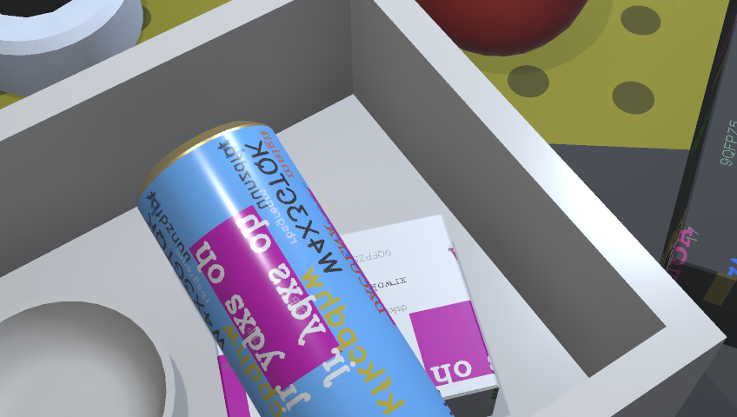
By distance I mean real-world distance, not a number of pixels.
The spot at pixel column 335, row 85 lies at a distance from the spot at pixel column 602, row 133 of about 11.5 cm.
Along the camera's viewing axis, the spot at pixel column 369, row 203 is 42.4 cm out.
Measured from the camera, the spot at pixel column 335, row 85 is 44.1 cm away.
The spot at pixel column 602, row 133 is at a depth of 44.6 cm.
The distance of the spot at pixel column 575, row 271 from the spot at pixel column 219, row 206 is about 11.9 cm.
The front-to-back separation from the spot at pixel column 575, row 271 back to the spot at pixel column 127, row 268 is 5.9 cm.
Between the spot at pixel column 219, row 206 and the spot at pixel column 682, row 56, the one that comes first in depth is the spot at pixel column 219, row 206.
